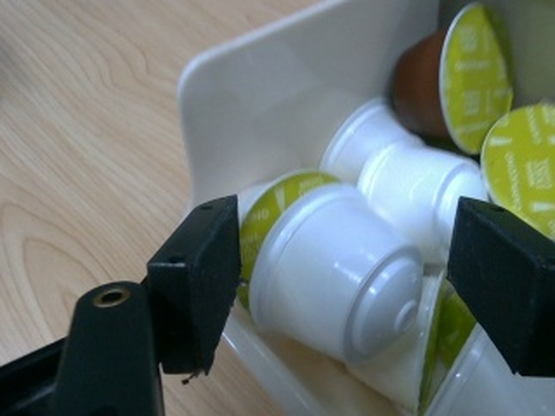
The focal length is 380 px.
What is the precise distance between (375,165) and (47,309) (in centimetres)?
15.6

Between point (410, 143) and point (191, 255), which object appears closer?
point (191, 255)

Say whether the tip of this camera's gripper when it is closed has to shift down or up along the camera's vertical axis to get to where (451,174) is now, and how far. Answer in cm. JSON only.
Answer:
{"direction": "up", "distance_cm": 2.0}

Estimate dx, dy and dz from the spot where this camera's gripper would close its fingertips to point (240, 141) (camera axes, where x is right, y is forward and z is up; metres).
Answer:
(-0.030, 0.011, 0.030)

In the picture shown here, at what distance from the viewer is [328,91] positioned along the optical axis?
0.454 ft

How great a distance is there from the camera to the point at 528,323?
0.213ft

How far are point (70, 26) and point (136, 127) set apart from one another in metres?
0.14

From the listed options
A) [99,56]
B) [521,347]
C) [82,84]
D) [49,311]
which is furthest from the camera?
[99,56]

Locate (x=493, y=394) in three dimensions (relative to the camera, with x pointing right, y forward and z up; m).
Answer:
(0.055, 0.091, -0.047)

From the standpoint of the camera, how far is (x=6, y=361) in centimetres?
16.2

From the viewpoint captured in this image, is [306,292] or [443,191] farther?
[443,191]

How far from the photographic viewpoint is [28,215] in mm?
205

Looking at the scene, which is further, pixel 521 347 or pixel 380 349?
pixel 380 349

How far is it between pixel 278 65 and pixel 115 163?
0.485 ft

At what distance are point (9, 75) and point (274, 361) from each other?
10.62 inches

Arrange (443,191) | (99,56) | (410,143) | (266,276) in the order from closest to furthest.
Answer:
(266,276) → (443,191) → (410,143) → (99,56)

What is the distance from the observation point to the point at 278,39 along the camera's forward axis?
0.364 ft

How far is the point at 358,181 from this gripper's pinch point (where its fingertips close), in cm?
4.0

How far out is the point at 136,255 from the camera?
0.19m

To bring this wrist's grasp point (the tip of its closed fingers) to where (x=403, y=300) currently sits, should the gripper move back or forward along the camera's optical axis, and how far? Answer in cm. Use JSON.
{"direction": "back", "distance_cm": 2.7}

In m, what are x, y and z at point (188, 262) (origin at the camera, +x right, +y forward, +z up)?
(-0.015, 0.067, -0.010)

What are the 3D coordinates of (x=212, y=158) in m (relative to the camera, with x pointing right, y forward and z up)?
(-0.020, 0.117, 0.015)

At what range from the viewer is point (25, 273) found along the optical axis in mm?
186

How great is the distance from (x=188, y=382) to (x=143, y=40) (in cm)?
26.5

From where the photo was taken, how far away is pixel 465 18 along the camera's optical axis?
0.416 ft

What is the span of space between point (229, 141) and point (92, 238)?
0.383 feet

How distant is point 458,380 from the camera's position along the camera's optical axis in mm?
92
